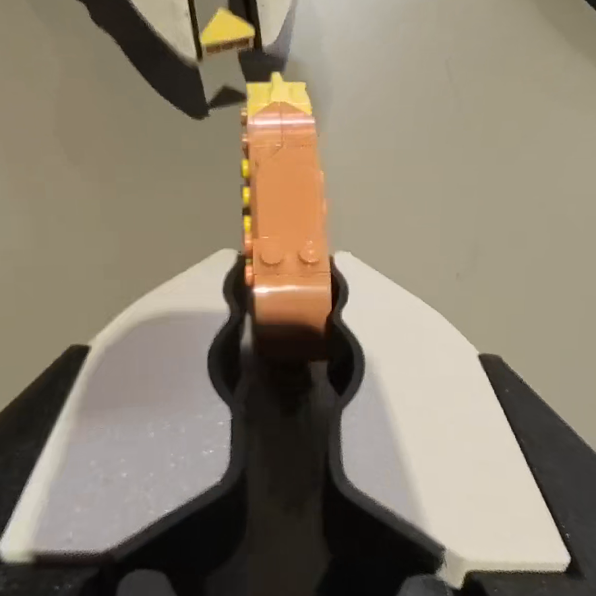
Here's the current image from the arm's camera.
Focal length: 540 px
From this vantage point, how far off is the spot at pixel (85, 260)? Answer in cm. 17.3 cm.
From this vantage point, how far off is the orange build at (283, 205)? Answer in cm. 11.9 cm.
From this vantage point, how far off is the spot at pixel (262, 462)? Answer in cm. 15.3 cm.
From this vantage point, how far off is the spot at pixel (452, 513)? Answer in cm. 7.0 cm.
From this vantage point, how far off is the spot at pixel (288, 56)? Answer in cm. 20.0 cm.
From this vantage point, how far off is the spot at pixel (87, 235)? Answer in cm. 17.6 cm.
